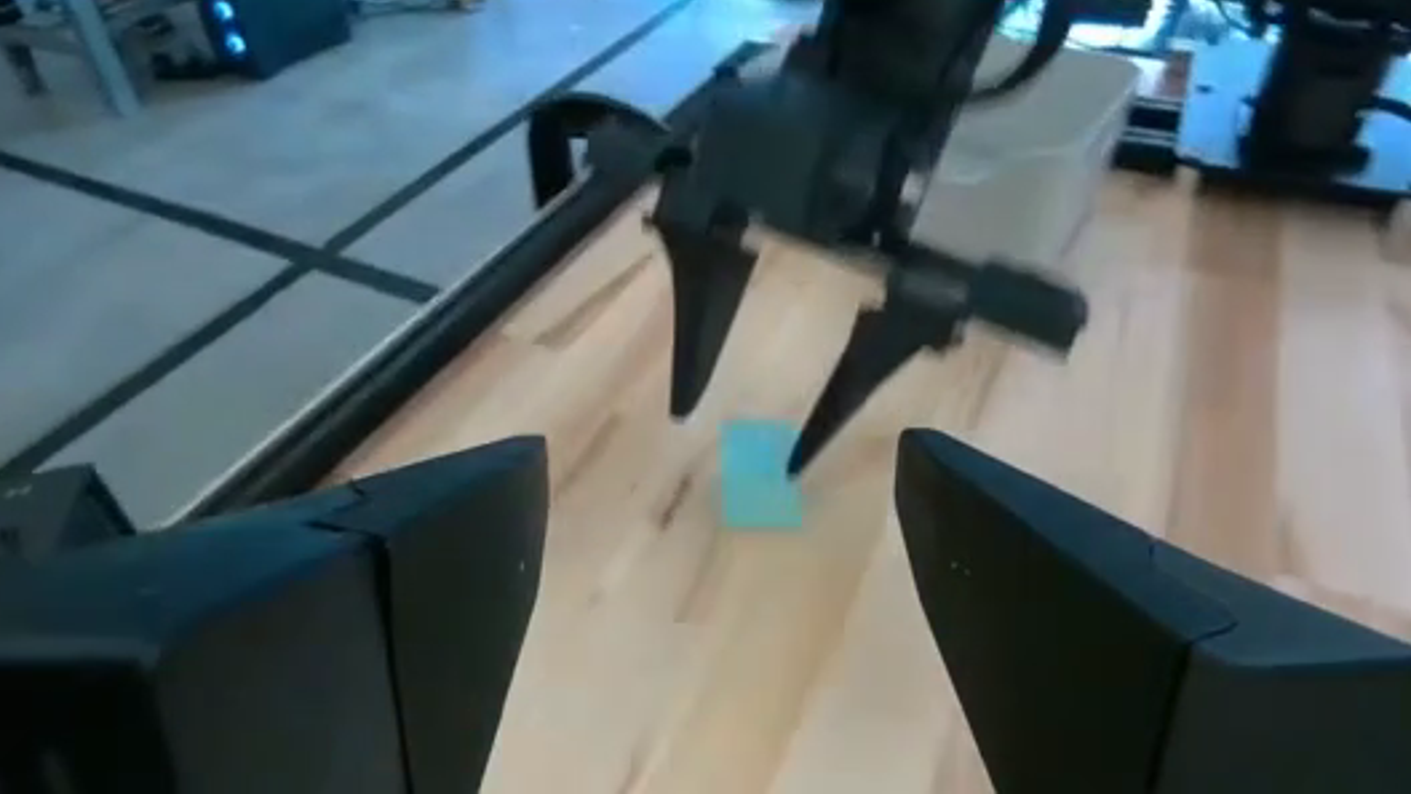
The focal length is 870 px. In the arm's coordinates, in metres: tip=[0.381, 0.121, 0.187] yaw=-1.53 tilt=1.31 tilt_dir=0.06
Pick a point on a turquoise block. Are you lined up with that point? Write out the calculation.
Turquoise block: at (757, 442)
Where the gripper would land if it went straight down: below the picture
Offset right in the picture ≈ 0.029 m
Offset up in the picture ≈ 0.204 m
Picture right, in the arm's axes = (cos(yaw), sin(yaw)) = (cos(-1.53), sin(-1.53)) = (0.041, -0.999)
Picture up, in the arm's axes = (-sin(yaw), cos(yaw)) = (0.999, 0.041)
Move = offset right · picture right + offset up · picture up = 0.029 · (0.041, -0.999) + 0.204 · (0.999, 0.041) = (0.205, -0.021) m
New position = tip + move = (0.381, 0.121) + (0.205, -0.021) = (0.586, 0.100) m
Length of the move = √(0.205² + (-0.021)²) = 0.206 m
Lined up (within 0.02 m)? 0.206 ≥ 0.02, so no
